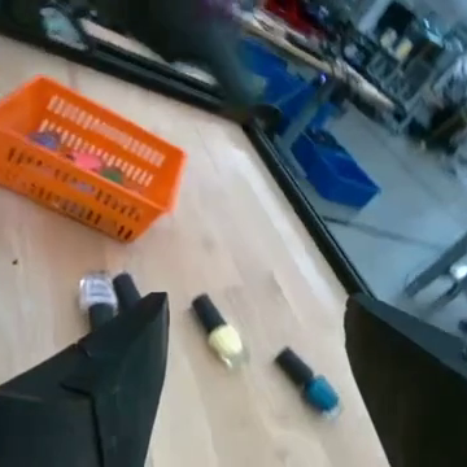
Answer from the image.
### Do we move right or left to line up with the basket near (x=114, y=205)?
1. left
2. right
1

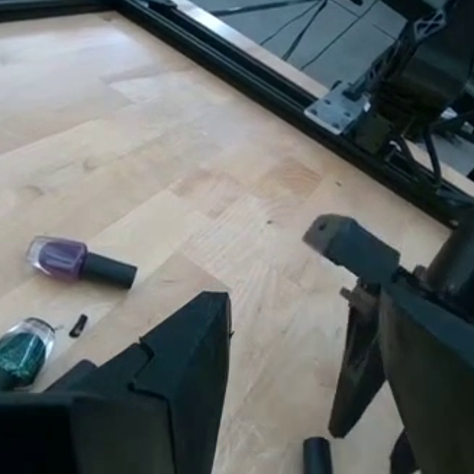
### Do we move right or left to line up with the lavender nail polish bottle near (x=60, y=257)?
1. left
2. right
1

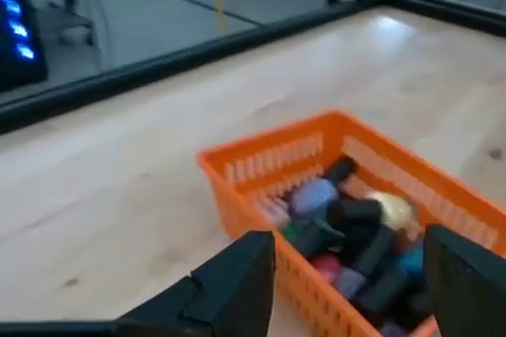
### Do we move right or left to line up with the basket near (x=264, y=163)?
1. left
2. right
1

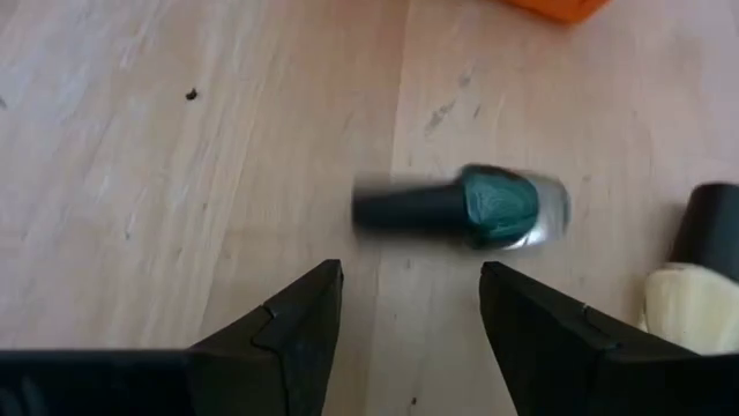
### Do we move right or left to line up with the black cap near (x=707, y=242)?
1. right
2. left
1

